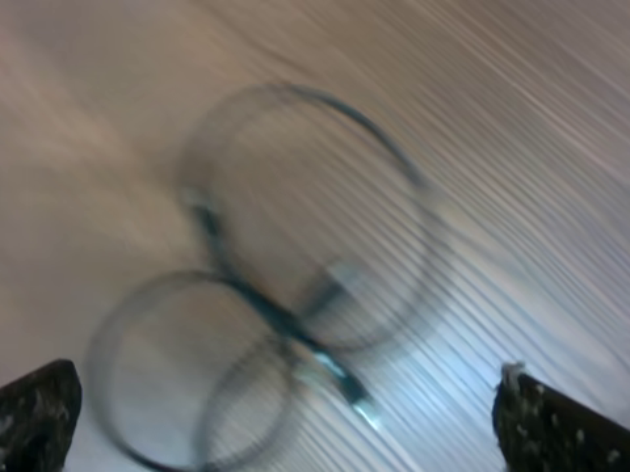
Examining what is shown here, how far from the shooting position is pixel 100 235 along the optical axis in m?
0.265

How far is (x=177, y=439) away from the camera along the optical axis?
0.810 feet

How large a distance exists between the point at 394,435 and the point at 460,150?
0.177 m

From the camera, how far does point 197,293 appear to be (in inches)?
10.21

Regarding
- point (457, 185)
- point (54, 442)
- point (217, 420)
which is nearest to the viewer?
point (54, 442)

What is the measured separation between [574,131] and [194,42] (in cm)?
25.3

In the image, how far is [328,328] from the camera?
0.256 meters

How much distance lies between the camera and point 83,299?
259 millimetres

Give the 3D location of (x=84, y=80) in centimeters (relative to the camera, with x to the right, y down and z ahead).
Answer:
(-15.7, -10.6, 28.1)

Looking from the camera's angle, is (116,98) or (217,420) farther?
(116,98)

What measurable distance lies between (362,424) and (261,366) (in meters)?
0.067

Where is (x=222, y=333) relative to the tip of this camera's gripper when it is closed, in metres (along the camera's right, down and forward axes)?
(-0.050, 0.025, 0.161)

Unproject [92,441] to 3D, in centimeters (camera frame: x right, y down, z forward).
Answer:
(-13.3, 12.3, 24.6)

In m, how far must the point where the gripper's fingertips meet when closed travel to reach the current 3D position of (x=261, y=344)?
0.165

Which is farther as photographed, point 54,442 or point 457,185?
point 457,185

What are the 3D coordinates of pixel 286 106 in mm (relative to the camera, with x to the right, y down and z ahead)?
(-19, -84, 277)

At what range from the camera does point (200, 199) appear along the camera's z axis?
268mm

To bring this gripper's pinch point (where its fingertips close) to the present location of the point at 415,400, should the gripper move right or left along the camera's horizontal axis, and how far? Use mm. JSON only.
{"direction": "right", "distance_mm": 64}

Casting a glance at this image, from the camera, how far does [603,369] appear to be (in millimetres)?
253

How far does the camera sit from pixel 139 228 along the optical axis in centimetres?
26.5

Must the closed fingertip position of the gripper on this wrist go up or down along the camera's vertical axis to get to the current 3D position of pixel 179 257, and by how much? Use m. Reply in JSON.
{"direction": "up", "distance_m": 0.020}

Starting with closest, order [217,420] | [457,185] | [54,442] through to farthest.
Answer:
[54,442]
[217,420]
[457,185]

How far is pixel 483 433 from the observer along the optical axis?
247mm

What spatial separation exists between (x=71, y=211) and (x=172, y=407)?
0.458 ft

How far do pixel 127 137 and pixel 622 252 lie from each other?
0.317m

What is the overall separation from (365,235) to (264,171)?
0.075 meters
